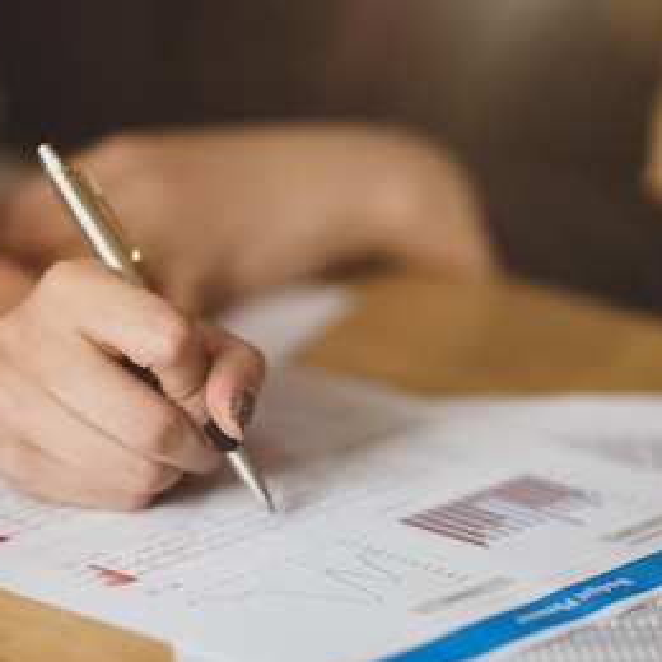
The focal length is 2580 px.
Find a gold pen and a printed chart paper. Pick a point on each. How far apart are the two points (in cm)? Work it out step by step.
Gold pen: at (128, 268), depth ~ 78.6 cm
Printed chart paper: at (301, 576), depth ~ 73.4 cm
Offset in the image plane ~ 10.5 cm
Depth offset = 78.6 - 73.4 = 5.2 cm
Distance = sqrt(offset in the image plane**2 + depth offset**2) = sqrt(10.5**2 + 5.2**2) = 11.7 cm
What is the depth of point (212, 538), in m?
0.764
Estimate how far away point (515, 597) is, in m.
0.714
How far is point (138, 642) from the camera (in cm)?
70.0
